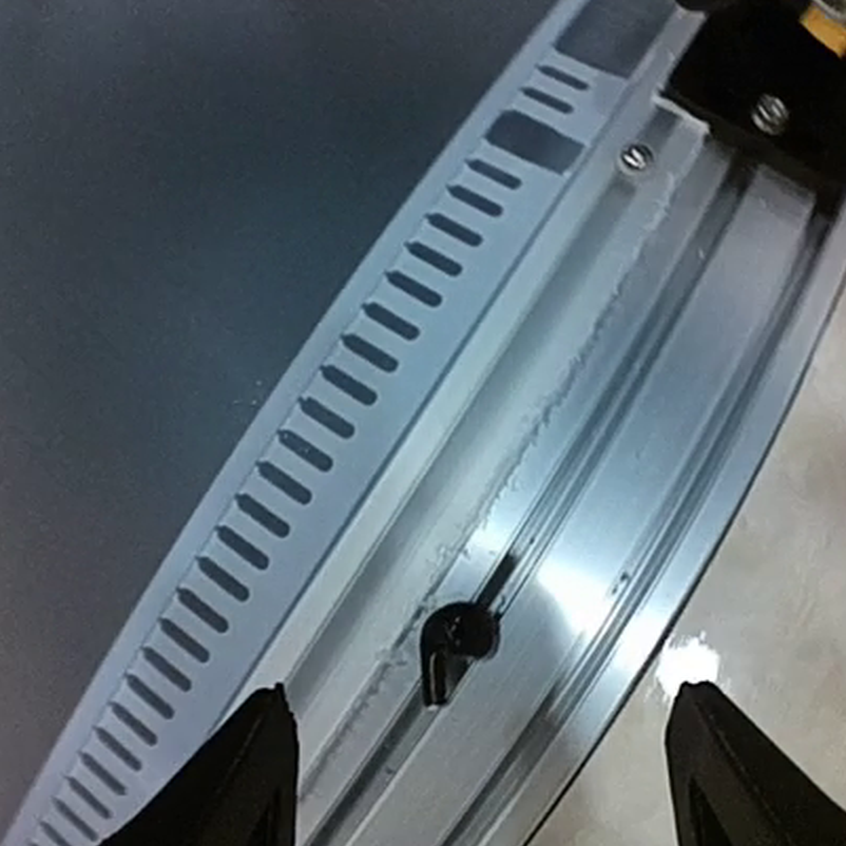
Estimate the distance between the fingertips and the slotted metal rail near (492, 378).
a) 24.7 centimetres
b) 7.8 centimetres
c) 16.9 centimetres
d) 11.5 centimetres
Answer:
d) 11.5 centimetres
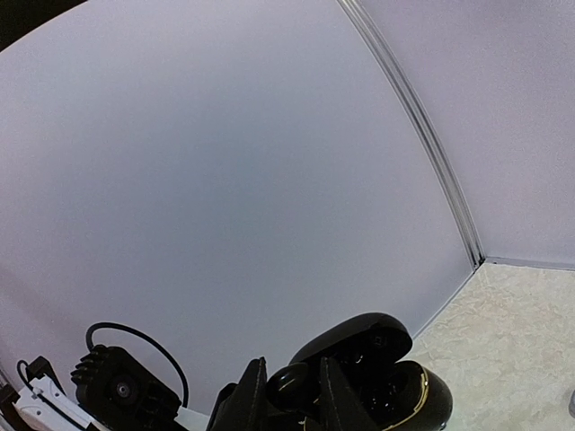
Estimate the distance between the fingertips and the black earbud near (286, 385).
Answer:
0.8 centimetres
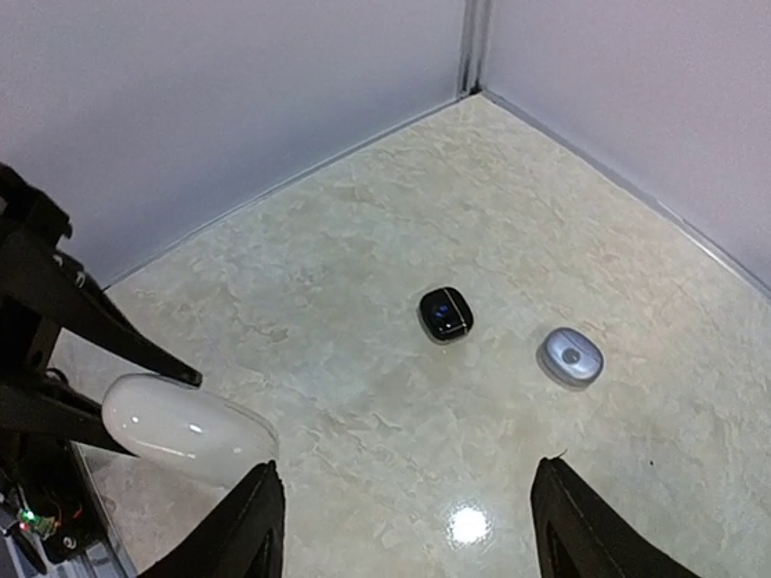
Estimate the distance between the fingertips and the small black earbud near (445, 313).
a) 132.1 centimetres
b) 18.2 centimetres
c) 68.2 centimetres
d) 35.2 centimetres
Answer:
d) 35.2 centimetres
